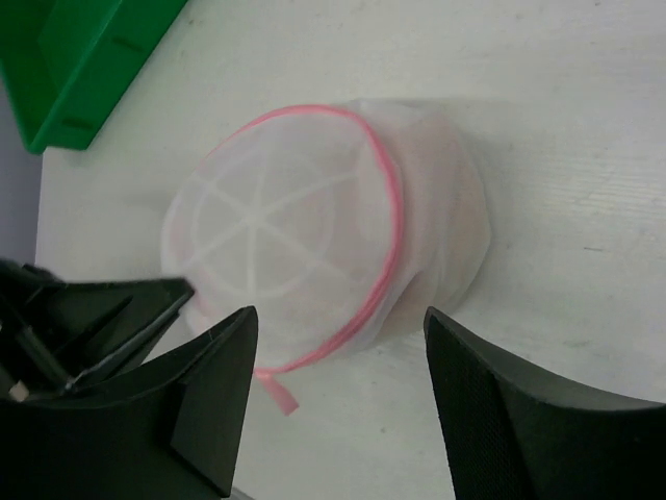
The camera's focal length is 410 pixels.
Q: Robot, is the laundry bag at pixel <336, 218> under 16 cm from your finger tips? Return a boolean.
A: true
